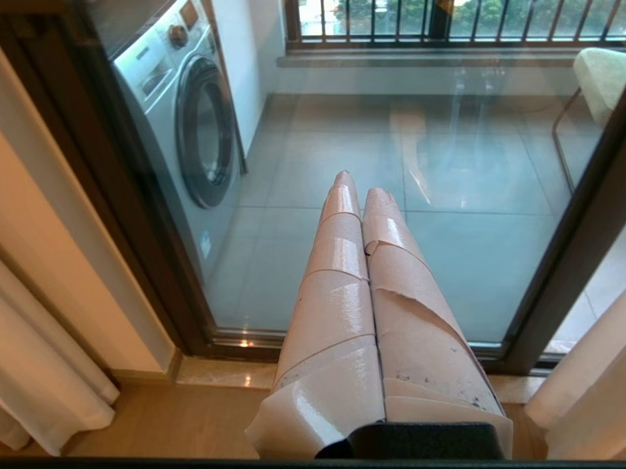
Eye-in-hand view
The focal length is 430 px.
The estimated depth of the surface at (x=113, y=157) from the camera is 79.0 cm.
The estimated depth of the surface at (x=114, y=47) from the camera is 68.4 cm.
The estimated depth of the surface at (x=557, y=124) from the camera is 69.1 cm.
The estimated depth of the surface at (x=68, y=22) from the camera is 63.0 cm.
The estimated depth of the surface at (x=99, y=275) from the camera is 94.3 cm.
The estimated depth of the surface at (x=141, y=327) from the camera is 113.1 cm.
